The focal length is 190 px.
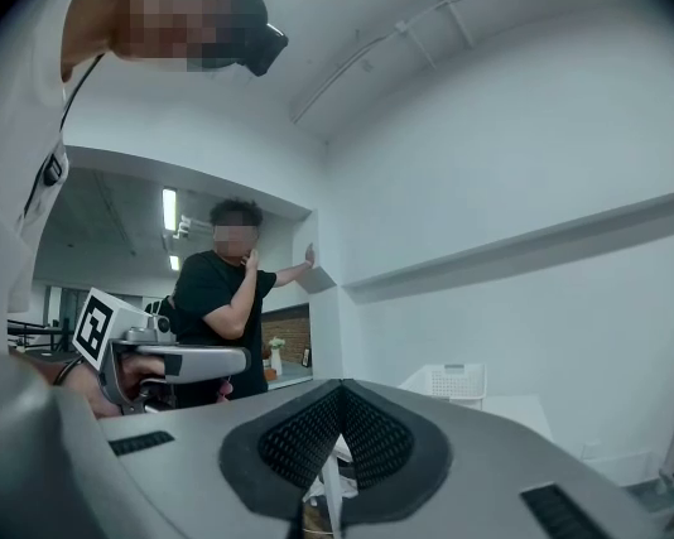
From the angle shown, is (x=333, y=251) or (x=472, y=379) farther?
(x=333, y=251)

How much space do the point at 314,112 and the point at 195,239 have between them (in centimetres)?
323.1

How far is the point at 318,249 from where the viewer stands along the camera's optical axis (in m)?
1.41

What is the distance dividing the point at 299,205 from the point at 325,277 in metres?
0.62

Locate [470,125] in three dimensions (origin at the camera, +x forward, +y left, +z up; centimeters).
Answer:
(79.9, -72.3, 81.9)

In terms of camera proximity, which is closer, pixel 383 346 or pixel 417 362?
pixel 417 362

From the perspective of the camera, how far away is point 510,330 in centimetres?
68.0

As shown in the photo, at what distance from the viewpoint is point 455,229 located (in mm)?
840

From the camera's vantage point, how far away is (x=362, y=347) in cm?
137.6

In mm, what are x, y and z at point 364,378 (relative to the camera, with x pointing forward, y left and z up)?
(1314, -205, -830)

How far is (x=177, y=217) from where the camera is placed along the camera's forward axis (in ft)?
8.50

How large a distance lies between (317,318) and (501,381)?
4.360ft

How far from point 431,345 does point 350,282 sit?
0.68 metres

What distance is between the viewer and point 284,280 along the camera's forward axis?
1200 millimetres

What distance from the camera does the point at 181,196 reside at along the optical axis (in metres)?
2.33

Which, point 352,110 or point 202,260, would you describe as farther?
point 352,110

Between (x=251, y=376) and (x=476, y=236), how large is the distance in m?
1.20

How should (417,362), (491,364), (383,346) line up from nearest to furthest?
(491,364), (417,362), (383,346)

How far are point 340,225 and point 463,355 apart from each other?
1254 mm

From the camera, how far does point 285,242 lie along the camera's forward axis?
8.045 feet

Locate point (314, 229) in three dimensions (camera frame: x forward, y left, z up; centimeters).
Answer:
(150.0, 17.5, 32.1)

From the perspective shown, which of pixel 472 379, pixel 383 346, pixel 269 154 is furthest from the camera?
pixel 269 154

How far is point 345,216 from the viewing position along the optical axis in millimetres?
1503
